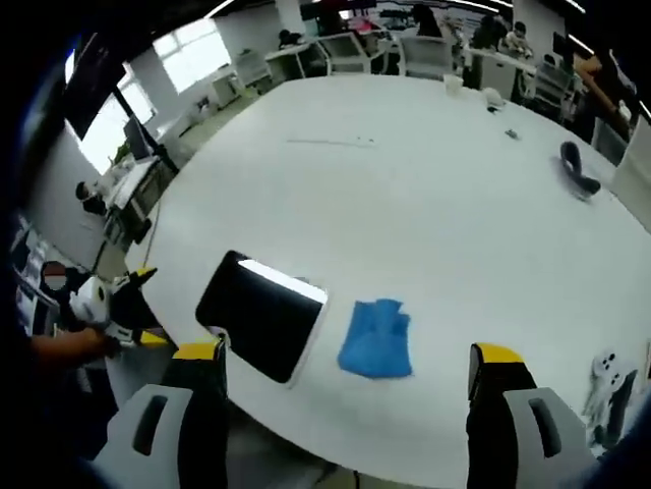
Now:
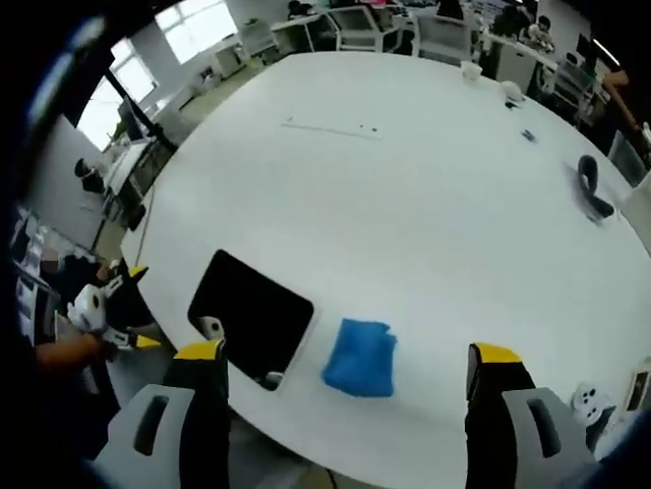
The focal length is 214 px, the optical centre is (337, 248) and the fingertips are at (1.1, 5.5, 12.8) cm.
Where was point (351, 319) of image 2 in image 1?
[363, 301]
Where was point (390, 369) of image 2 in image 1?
[405, 346]
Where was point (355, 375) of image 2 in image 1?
[370, 355]
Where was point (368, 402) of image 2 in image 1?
[384, 387]
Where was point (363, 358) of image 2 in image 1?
[378, 337]
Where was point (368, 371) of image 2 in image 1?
[383, 350]
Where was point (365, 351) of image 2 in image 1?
[379, 330]
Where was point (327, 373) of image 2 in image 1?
[341, 356]
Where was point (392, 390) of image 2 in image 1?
[409, 369]
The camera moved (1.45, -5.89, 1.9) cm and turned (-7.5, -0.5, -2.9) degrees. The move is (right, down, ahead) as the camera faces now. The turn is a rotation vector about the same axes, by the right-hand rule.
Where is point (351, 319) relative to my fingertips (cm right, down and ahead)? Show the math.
Match in image 1: (363, 301)
Lens distortion: small
Corrected for the turn = (363, 301) rotated by (7.5, 0.5, 2.9) degrees = (362, 273)
Disparity in y = 273 − 319 = -46 px
Pixels from centre = 273 − 248 = 25 px
Depth = (focal length × move down − pixels from centre × move ahead) ÷ disparity = (214 × (-5.89) − 25 × 1.9) ÷ (-46) = (-1260.46 − 47.5) ÷ (-46) = -1307.96 ÷ (-46) = 28.4 cm
Right of the camera ≈ 1.9 cm
Down from the camera ≈ 9.9 cm
From the fingertips = (right, down, depth) − fingertips = (1.9, 9.9, 28.4) − (1.1, 5.5, 12.8) = (0.8, 4.4, 15.6) cm
Would the fingertips close on that exact spot? no
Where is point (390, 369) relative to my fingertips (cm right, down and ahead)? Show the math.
Match in image 1: (405, 346)
Lens distortion: too large to triangulate
Depth ≈ 24.5 cm
Right of the camera ≈ 6.9 cm
Down from the camera ≈ 16.0 cm
From the fingertips = (right, down, depth) − fingertips = (6.9, 16.0, 24.5) − (1.1, 5.5, 12.8) = (5.8, 10.5, 11.7) cm
Would the fingertips close on that exact spot? no
